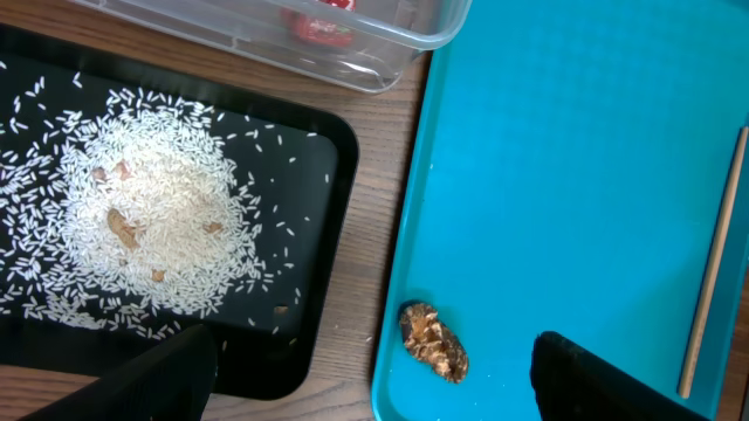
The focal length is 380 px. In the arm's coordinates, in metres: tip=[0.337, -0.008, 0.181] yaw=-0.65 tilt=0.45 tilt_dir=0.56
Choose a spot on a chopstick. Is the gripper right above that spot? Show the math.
Chopstick: at (687, 374)
Spot straight below the gripper: (332, 250)
Offset right in the image ≈ 0.311 m
Offset up in the image ≈ -0.114 m
Image right, in the arm's axes = (cos(yaw), sin(yaw)) = (cos(-0.65), sin(-0.65)) = (0.796, -0.605)
Image up, in the arm's axes = (-sin(yaw), cos(yaw)) = (0.605, 0.796)
Move = offset right · image right + offset up · image up = 0.311 · (0.796, -0.605) + (-0.114) · (0.605, 0.796) = (0.179, -0.279) m
Goal = tip + move = (0.337, -0.008) + (0.179, -0.279) = (0.516, -0.287) m
Distance to move = √(0.179² + (-0.279)²) = 0.331 m
Lined up (within 0.02 m)? 0.331 ≥ 0.02, so no
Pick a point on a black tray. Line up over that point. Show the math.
Black tray: at (263, 363)
Spot straight below the gripper: (332, 250)
Offset right in the image ≈ -0.048 m
Offset up in the image ≈ -0.082 m
Image right, in the arm's axes = (cos(yaw), sin(yaw)) = (cos(-0.65), sin(-0.65)) = (0.796, -0.605)
Image up, in the arm's axes = (-sin(yaw), cos(yaw)) = (0.605, 0.796)
Move = offset right · image right + offset up · image up = -0.048 · (0.796, -0.605) + (-0.082) · (0.605, 0.796) = (-0.088, -0.036) m
Goal = tip + move = (0.337, -0.008) + (-0.088, -0.036) = (0.249, -0.044) m
Distance to move = √((-0.088)² + (-0.036)²) = 0.095 m
Lined up before the move (within 0.02 m)? 0.095 ≥ 0.02, so no
